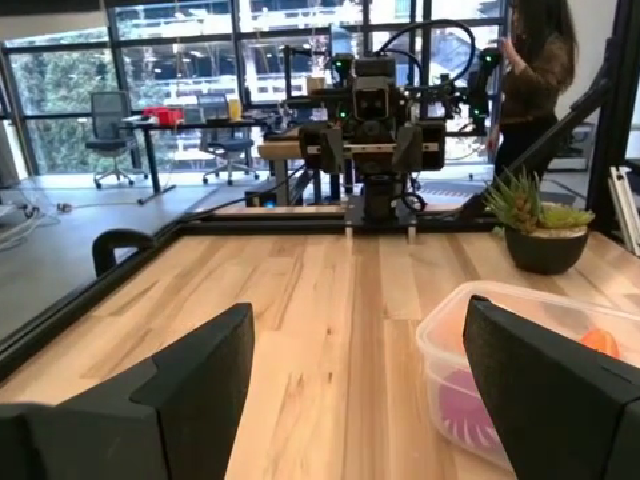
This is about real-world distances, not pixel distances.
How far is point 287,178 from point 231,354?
7.096ft

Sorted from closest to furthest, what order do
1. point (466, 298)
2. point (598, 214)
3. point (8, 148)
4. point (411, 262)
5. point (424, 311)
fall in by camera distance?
point (466, 298), point (424, 311), point (411, 262), point (598, 214), point (8, 148)

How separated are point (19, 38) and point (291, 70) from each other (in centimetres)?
281.5

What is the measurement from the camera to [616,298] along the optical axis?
503 mm

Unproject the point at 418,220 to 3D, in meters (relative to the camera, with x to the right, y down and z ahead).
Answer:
(0.169, -0.033, 0.751)

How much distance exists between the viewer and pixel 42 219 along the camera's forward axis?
3.879 m

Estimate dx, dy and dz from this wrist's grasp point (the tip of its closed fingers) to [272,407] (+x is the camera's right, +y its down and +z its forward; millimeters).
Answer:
(-48, 118, 246)

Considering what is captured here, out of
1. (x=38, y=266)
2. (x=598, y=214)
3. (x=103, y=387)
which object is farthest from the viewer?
(x=38, y=266)

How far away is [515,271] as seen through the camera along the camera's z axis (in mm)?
583

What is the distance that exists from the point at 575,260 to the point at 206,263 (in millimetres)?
520

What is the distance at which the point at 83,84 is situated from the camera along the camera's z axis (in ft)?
14.552

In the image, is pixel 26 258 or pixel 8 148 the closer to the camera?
pixel 26 258

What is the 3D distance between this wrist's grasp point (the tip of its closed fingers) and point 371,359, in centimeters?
32.0

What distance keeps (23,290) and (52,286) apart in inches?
6.16

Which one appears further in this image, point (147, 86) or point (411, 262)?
point (147, 86)

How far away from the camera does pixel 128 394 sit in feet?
0.201

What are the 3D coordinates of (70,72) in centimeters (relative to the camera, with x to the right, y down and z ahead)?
(-257.7, -172.4, 440.7)

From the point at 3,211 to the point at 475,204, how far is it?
150.49 inches

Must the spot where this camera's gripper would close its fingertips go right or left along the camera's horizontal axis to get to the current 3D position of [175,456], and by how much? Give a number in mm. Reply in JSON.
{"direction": "left", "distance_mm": 30}

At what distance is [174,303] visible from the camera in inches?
21.31

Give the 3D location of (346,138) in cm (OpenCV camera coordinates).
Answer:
(3.5, -13.6, 58.1)

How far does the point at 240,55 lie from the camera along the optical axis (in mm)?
4301

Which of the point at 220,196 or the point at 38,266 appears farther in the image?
the point at 220,196

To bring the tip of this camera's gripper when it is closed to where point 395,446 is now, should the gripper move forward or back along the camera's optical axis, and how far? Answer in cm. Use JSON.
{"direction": "forward", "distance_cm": 20.1}

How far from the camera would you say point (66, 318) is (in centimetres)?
49.5

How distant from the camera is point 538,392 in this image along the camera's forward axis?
0.247 ft

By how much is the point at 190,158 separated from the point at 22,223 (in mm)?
1665
